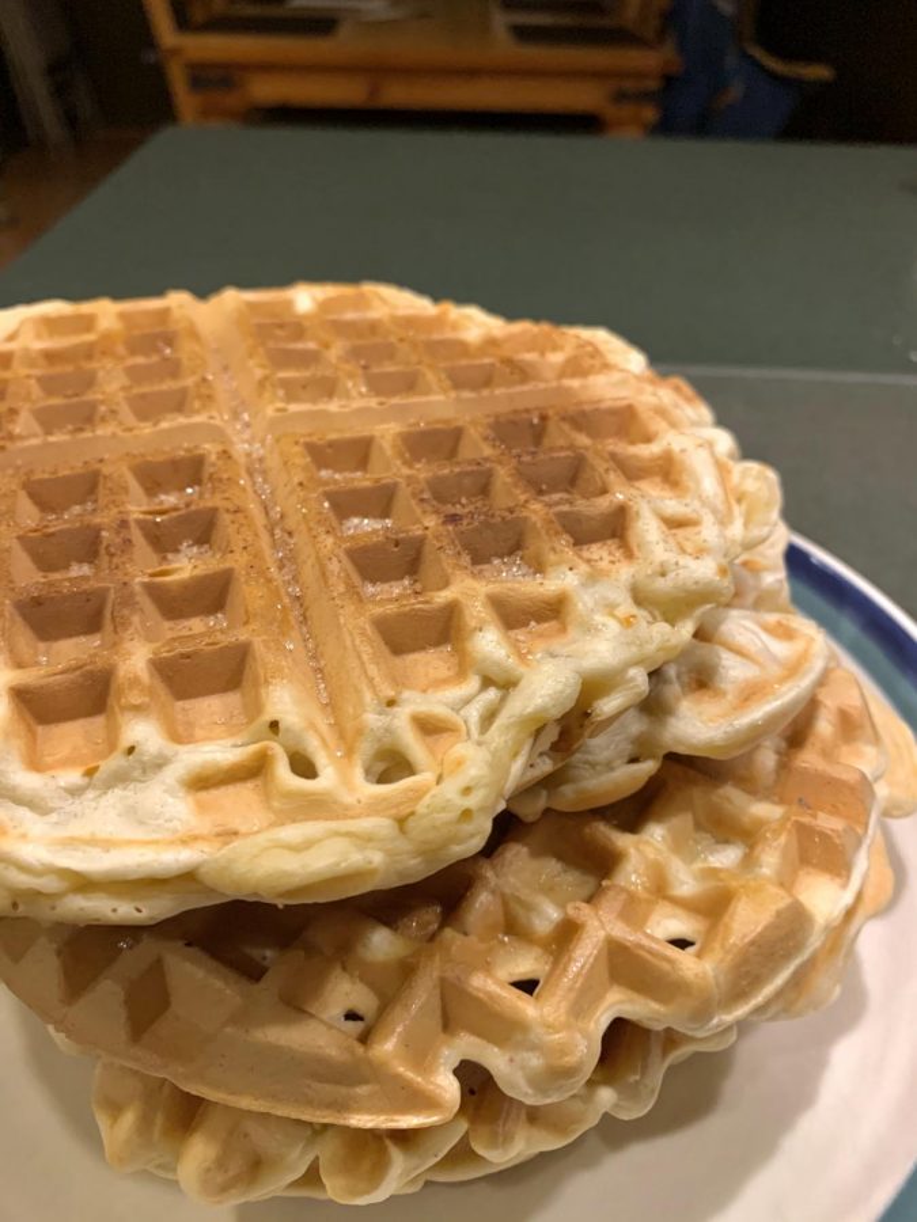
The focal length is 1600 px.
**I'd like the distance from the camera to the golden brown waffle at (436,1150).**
Around 30.9 centimetres.

